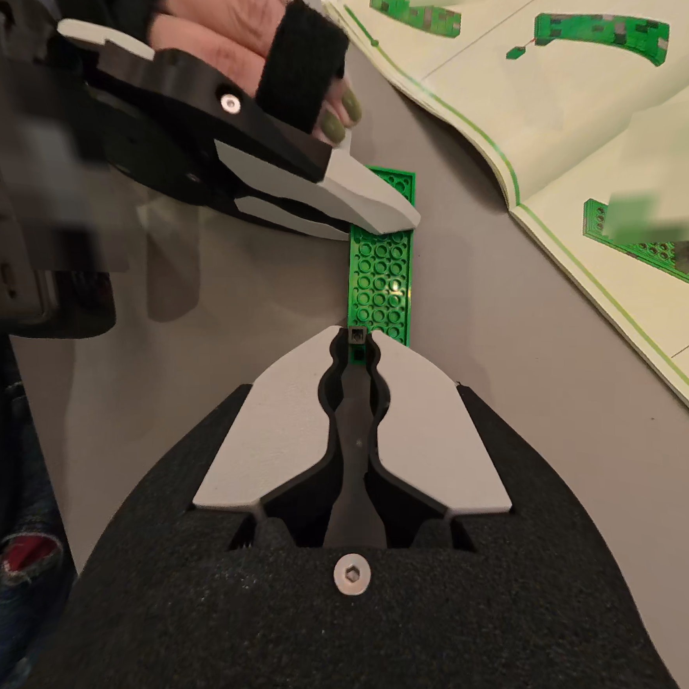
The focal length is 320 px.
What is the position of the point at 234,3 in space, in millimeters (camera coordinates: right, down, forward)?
(-37, -114, 113)

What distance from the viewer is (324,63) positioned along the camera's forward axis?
0.12 m

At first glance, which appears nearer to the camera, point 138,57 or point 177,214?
point 138,57

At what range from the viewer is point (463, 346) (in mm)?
161

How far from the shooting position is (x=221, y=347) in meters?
0.19

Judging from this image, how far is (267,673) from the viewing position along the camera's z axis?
3.9cm

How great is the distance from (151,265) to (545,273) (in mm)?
232

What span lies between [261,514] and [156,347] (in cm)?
17.0

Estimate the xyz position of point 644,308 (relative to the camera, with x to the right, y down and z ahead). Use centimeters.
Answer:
(14.2, -1.7, 14.4)

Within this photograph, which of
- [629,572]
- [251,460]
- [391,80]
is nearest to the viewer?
[251,460]

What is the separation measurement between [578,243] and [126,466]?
0.27m

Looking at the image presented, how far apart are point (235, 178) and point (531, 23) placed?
0.599 ft

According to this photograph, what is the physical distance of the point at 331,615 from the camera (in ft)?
0.14

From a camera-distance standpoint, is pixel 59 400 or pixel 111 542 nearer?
pixel 111 542

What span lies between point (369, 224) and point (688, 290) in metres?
0.15

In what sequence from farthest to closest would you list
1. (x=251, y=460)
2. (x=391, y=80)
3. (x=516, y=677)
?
(x=391, y=80) > (x=251, y=460) > (x=516, y=677)

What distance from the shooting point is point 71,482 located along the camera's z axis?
0.627 feet

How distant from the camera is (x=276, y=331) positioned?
0.18 metres

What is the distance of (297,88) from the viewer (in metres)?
0.12

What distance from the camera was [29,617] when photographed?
0.22m

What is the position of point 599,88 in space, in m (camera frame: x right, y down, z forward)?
(0.123, -0.123, 0.153)

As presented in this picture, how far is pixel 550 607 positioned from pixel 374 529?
0.407 ft

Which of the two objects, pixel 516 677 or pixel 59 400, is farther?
pixel 59 400
